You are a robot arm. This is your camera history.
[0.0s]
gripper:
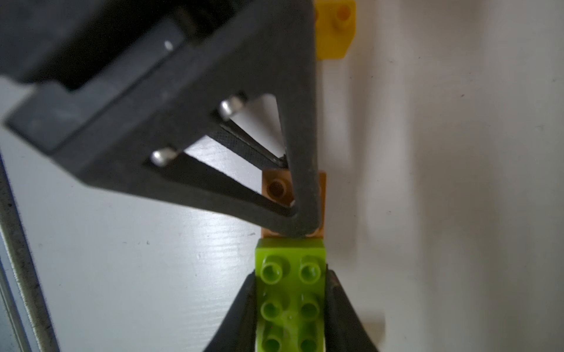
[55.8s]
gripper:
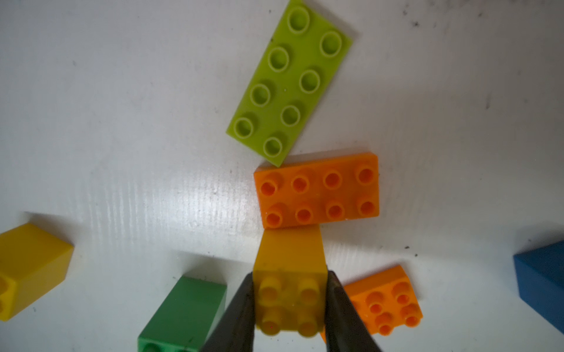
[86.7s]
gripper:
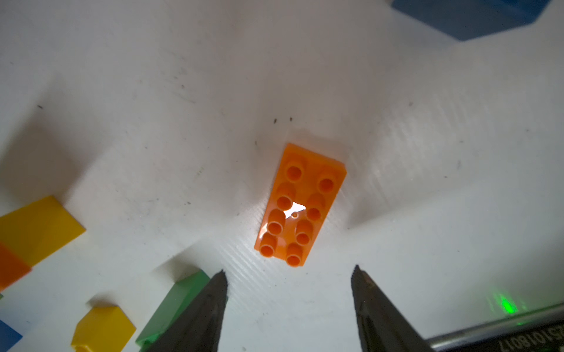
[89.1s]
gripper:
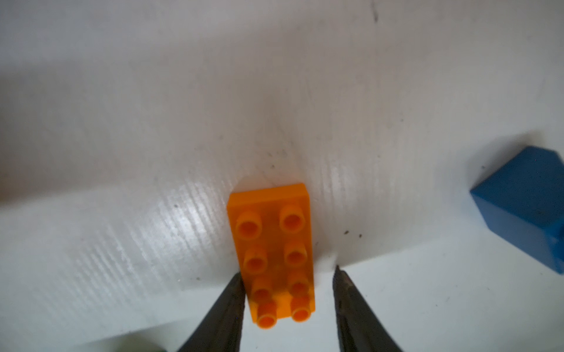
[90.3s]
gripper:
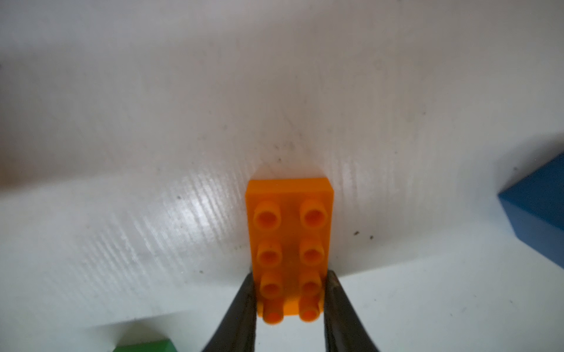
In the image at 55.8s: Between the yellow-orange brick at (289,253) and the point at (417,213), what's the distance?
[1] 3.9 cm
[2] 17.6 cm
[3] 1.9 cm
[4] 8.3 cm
[4] 8.3 cm
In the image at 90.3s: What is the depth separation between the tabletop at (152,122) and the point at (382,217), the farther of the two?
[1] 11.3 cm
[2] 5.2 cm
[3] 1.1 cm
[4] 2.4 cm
[4] 2.4 cm
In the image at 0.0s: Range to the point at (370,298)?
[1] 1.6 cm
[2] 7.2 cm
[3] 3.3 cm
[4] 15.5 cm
[4] 15.5 cm
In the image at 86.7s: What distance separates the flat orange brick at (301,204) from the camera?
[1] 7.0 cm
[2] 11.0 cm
[2] 11.0 cm
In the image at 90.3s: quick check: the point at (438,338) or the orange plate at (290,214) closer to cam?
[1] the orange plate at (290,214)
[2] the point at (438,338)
[1] the orange plate at (290,214)
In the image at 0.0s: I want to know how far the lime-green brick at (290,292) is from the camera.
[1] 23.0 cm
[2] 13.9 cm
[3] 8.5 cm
[3] 8.5 cm
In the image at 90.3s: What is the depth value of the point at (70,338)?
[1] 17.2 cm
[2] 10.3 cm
[2] 10.3 cm
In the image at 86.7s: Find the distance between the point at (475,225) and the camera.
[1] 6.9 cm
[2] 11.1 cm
[2] 11.1 cm
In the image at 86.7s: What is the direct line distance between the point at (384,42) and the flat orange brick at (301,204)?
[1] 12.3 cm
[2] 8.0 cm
[2] 8.0 cm
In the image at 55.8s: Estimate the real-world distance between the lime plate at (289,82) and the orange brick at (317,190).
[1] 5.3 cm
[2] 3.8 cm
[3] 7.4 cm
[1] 5.3 cm
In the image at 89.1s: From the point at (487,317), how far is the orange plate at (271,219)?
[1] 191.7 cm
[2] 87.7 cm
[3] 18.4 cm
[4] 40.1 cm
[3] 18.4 cm
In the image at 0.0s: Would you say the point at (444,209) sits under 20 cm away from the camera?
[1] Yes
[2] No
[1] Yes
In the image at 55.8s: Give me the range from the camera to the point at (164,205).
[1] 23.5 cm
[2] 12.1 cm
[2] 12.1 cm
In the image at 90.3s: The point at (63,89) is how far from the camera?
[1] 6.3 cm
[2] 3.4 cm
[1] 6.3 cm
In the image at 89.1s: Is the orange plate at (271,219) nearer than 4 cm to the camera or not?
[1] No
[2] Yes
[1] No
